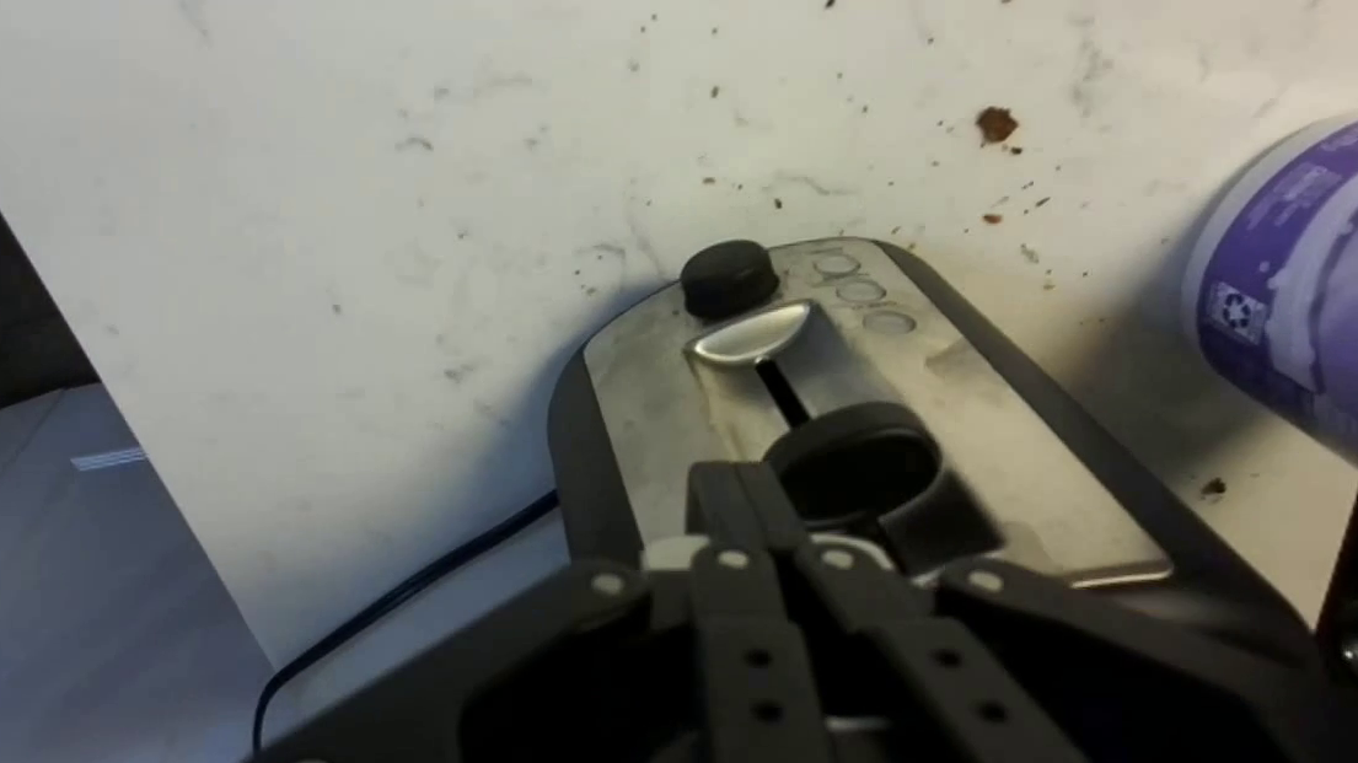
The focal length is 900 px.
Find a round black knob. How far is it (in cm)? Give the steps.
Position in the image: (726, 274)
Edges: (683, 293), (771, 264)
Span in pixels = sqrt((771 - 683)**2 + (293 - 264)**2) = 93 px
Real span ~ 2.7 cm
Distance = focal length * real span / span in pixels = 900 * 2.7 / 93 = 26.1 cm
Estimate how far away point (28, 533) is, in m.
0.96
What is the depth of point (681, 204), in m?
0.30
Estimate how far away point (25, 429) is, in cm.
119.0
